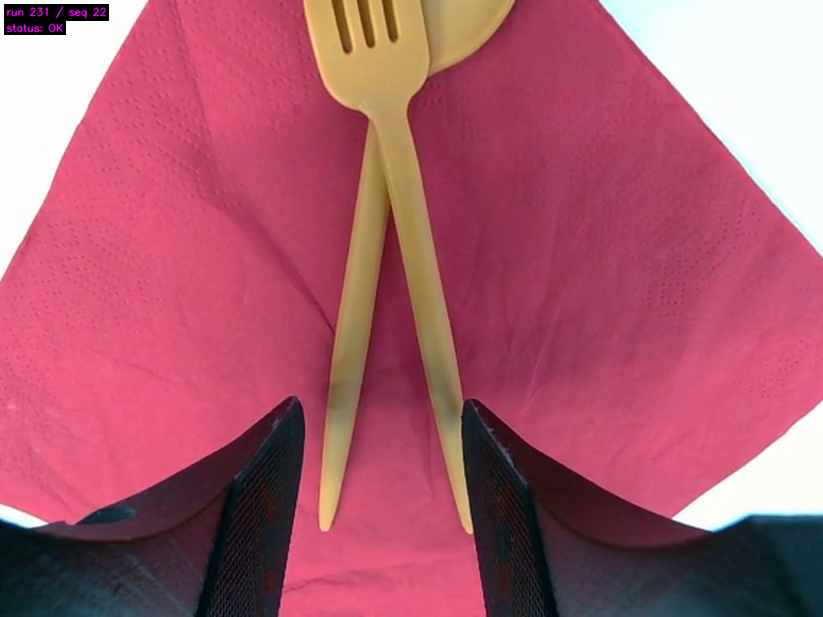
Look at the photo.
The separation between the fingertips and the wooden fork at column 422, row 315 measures 1 inch.
